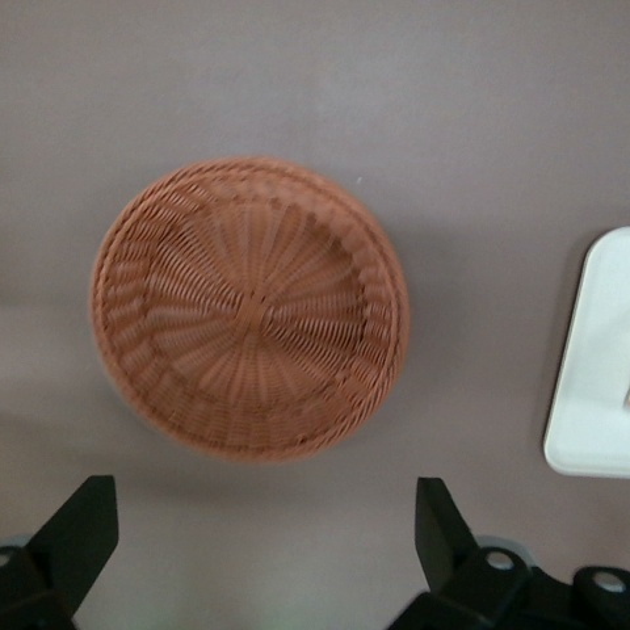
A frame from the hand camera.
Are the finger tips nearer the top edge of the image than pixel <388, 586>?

Yes

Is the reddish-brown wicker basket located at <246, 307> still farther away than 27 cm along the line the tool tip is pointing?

Yes

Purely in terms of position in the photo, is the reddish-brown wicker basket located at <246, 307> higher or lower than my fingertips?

Higher

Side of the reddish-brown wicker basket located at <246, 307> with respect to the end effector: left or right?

Left

